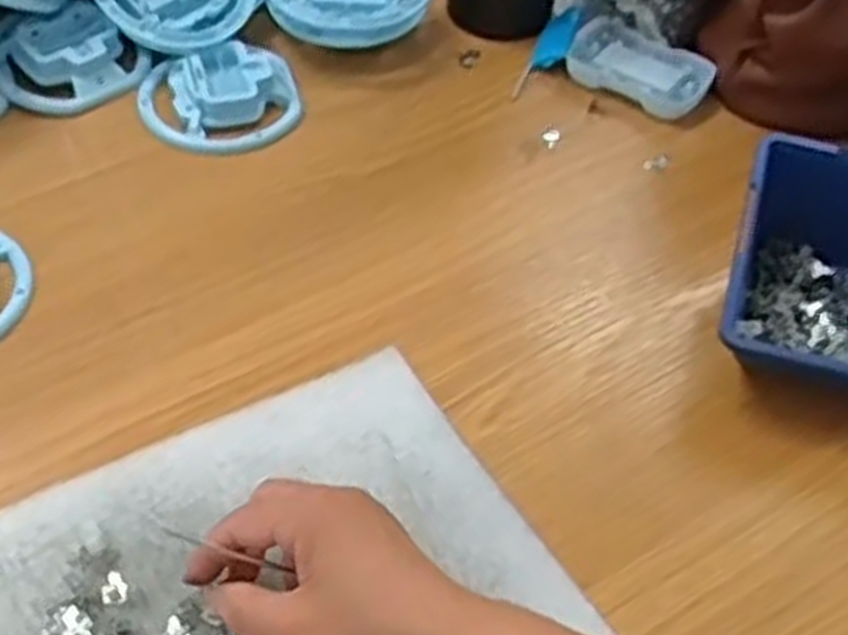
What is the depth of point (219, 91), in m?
0.68
